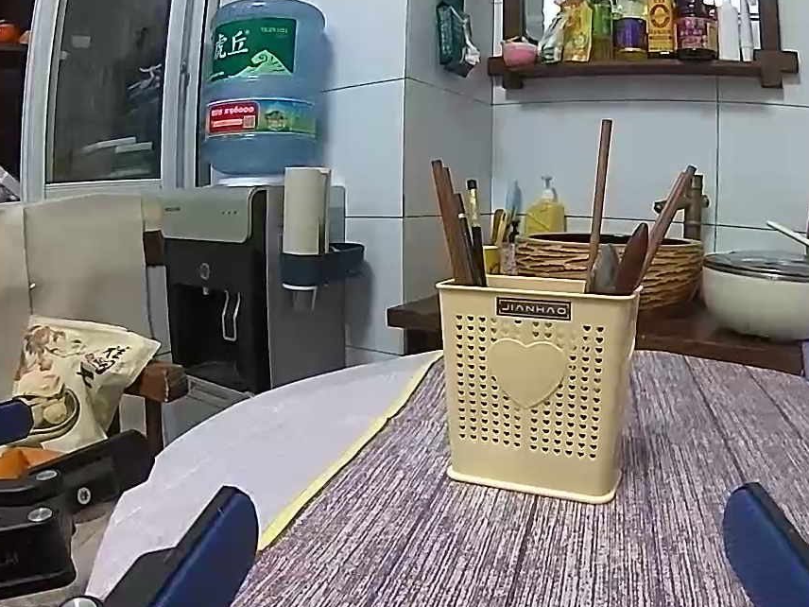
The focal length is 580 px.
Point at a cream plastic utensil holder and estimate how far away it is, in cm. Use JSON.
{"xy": [538, 355], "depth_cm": 40.3}
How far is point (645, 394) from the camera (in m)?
0.65
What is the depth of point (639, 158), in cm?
134.9
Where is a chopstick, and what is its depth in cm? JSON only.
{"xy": [685, 177], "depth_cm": 42.8}
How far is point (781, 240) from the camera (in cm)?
123.1
